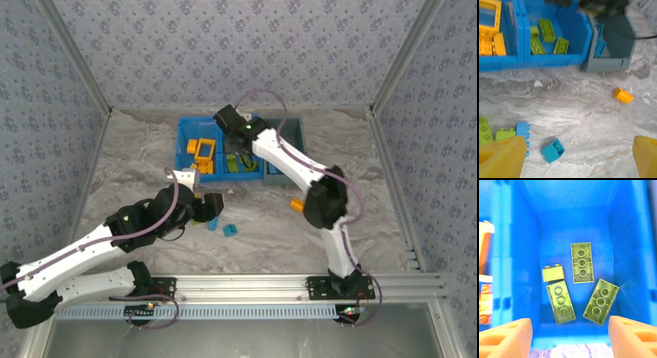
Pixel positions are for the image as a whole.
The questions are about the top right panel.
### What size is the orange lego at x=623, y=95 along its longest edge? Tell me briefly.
close to 2.2 inches

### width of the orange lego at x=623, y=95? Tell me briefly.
I'd say 1.4 inches.

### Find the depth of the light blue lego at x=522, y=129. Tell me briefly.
It's about 10.6 inches away.

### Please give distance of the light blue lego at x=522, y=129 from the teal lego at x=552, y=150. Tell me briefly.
~2.7 inches

